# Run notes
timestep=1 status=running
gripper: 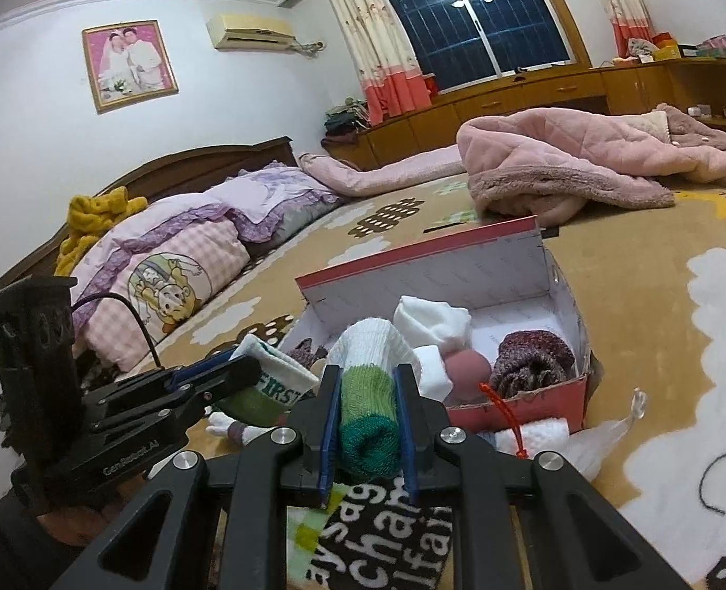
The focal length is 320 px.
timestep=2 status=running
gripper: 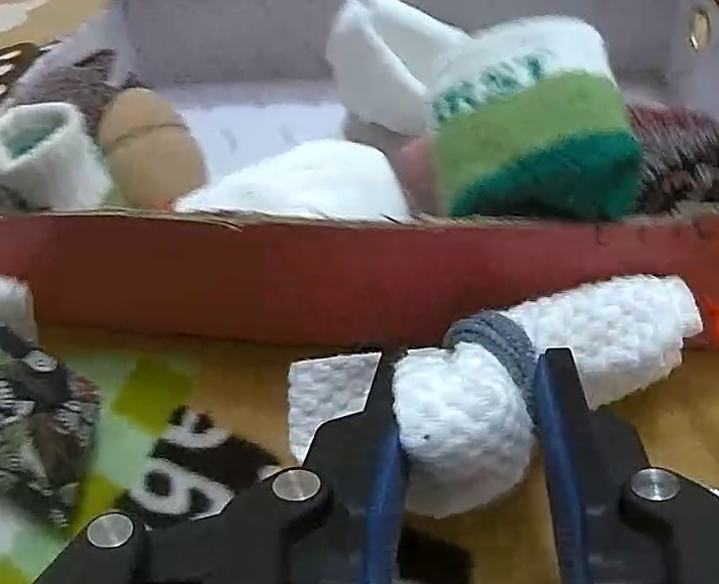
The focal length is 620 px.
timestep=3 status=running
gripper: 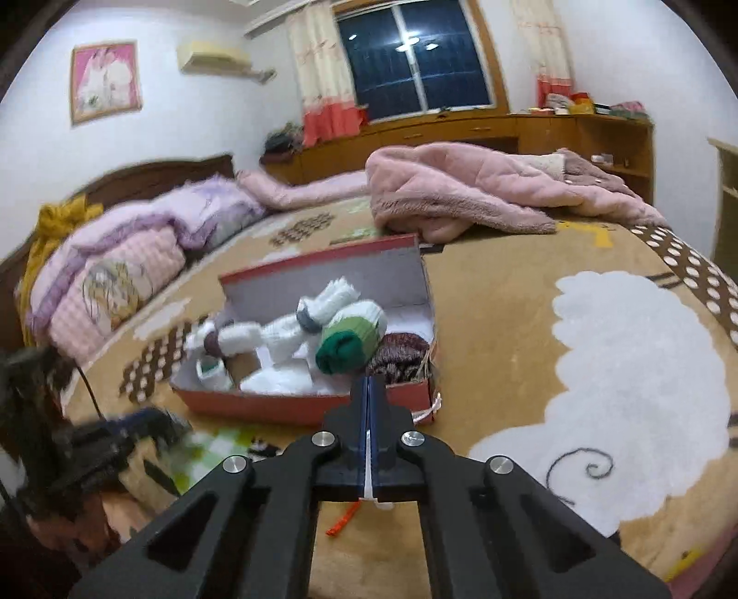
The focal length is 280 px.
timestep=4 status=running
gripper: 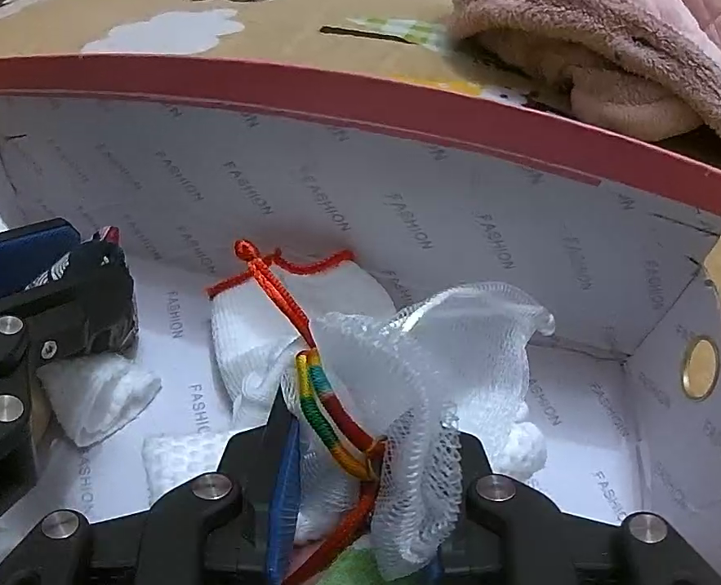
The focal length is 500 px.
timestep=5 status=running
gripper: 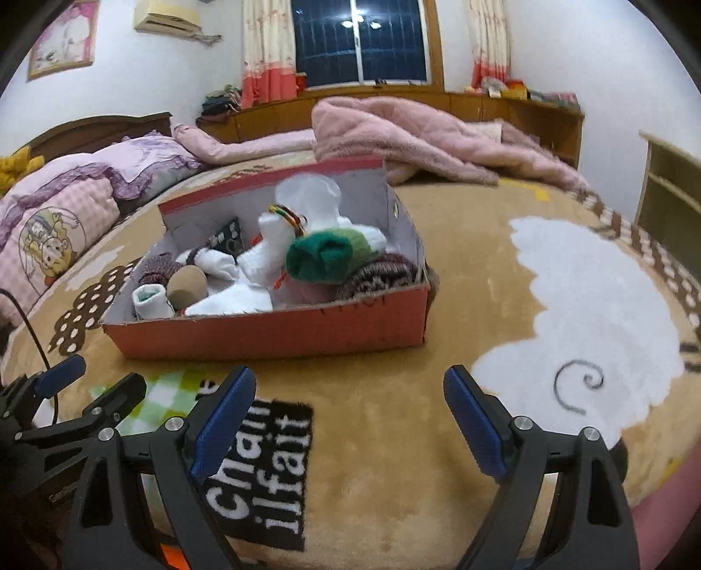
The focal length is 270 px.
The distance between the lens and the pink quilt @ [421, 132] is 506 millimeters.
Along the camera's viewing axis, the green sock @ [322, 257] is 155 millimeters out.
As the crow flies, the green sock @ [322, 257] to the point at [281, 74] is 2655 millimeters.
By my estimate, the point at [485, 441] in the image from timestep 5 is 68 millimeters from the camera.
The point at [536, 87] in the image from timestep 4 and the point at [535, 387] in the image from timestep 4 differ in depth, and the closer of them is the point at [535, 387] in the image from timestep 4.
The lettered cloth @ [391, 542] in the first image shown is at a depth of 155 millimeters.
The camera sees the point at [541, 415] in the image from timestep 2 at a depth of 100 millimeters.
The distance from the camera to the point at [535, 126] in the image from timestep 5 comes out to 1398 millimeters.
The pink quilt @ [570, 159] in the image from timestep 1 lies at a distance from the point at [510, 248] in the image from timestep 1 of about 282 millimeters.
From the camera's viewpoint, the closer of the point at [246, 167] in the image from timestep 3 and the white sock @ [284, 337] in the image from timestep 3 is the white sock @ [284, 337] in the image from timestep 3.
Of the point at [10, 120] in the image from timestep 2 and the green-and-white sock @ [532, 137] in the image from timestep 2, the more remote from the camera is the point at [10, 120] in the image from timestep 2.
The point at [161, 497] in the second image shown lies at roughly 147 millimeters from the camera.
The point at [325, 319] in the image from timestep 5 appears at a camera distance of 155 millimeters.
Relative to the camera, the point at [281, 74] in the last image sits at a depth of 1793 millimeters.
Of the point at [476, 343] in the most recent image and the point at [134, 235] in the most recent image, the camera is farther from the point at [134, 235] in the most recent image.
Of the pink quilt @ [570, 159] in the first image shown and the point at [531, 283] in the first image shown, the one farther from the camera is the pink quilt @ [570, 159] in the first image shown.
